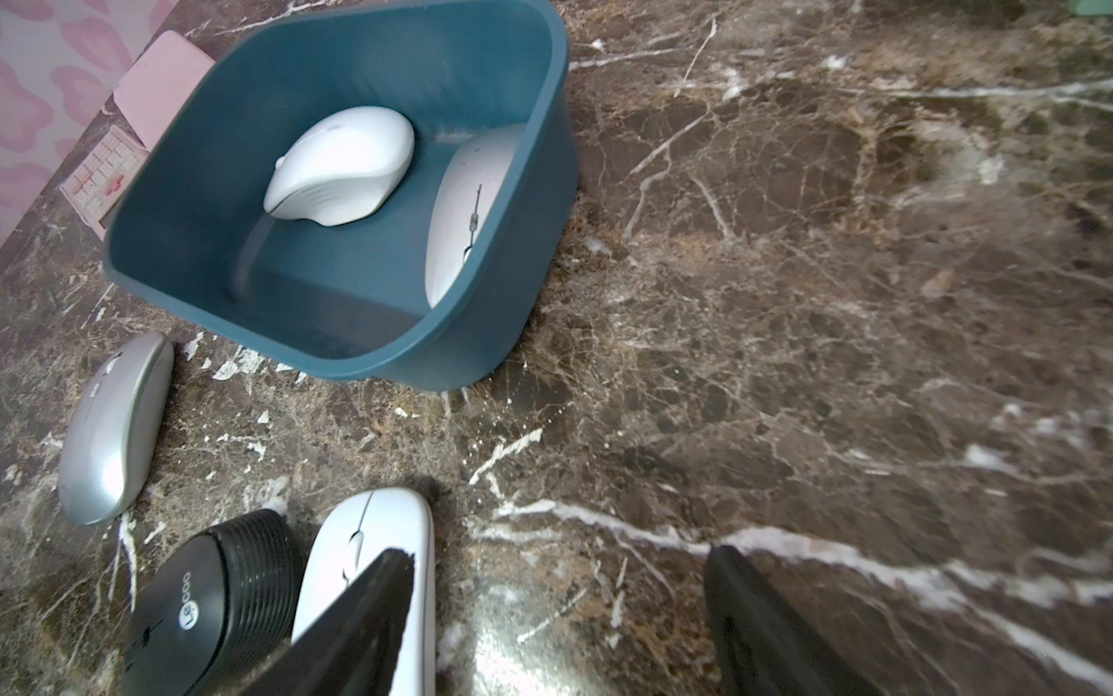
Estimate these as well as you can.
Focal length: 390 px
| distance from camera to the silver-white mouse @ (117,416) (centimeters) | 23 |
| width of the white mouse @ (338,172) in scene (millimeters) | 63 |
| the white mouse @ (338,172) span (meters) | 0.09 |
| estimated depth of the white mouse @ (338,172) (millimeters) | 226 |
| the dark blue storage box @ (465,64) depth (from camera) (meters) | 0.20 |
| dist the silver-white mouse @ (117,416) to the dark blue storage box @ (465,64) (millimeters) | 270 |
